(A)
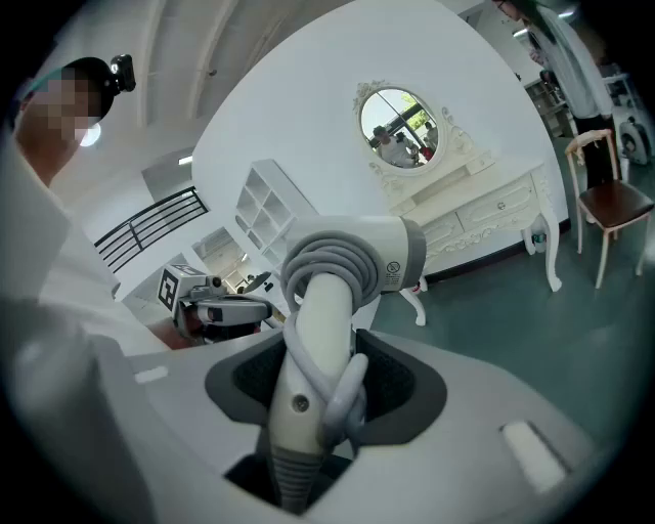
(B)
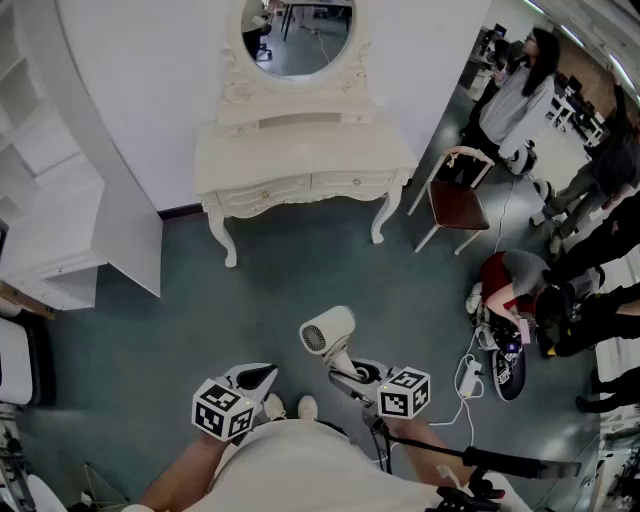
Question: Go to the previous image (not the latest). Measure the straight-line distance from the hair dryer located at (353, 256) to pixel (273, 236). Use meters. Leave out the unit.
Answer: 1.85

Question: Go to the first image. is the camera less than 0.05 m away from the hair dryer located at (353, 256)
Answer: No.

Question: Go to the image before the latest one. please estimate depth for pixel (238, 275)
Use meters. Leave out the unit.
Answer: 3.53

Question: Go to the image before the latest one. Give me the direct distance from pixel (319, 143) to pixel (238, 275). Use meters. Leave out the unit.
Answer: 3.53

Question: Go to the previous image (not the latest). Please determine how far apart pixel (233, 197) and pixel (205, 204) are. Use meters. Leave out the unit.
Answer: 1.43

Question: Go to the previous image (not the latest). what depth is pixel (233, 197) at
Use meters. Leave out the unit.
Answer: 2.10

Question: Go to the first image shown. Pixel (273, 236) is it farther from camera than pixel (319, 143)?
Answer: Yes.

